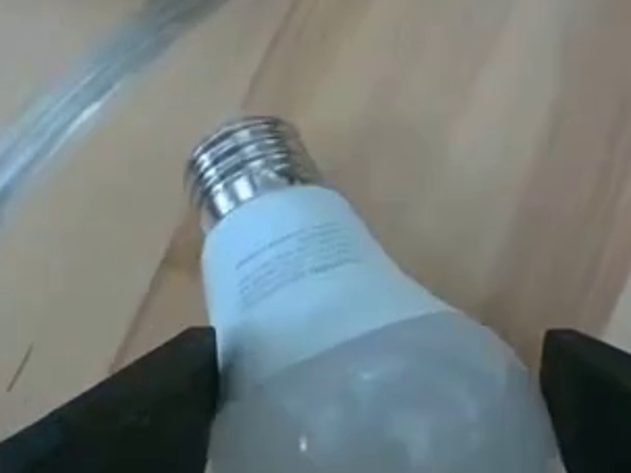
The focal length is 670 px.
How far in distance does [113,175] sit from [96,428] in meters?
0.077

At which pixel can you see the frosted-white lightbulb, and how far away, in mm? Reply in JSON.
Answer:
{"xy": [366, 411], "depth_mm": 89}

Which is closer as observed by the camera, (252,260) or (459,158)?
(252,260)

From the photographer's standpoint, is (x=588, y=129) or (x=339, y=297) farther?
(x=588, y=129)

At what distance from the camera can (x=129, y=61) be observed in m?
0.140

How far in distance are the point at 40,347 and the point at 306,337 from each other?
0.063m

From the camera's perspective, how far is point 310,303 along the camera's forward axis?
0.100m

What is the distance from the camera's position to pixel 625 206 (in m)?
0.128

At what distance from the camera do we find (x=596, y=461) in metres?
0.087

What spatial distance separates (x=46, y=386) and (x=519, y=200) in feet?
0.323

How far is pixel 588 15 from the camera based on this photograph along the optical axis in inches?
5.30

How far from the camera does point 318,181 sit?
120mm

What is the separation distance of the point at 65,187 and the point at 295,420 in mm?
75

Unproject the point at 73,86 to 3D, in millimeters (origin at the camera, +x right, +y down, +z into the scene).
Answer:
(-50, -31, 140)

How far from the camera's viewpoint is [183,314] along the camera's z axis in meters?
0.131

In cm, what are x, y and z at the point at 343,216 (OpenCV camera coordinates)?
(0.5, -0.3, 11.3)

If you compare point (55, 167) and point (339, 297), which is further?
point (55, 167)

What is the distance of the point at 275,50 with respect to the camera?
13.8 cm
